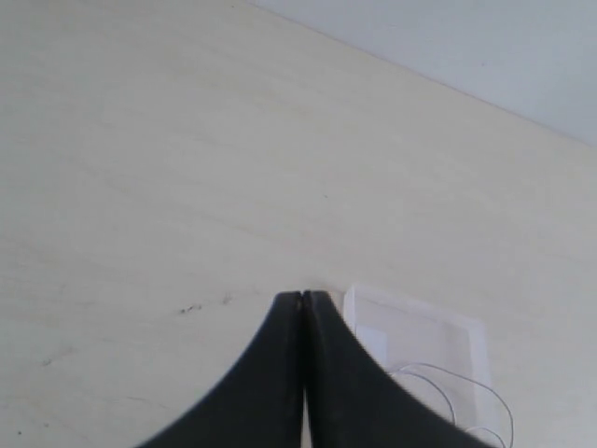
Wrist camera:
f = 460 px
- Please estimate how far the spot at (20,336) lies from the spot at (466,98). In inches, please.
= 21.2
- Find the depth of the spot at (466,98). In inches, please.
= 23.2
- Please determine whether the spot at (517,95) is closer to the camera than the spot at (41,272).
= nope
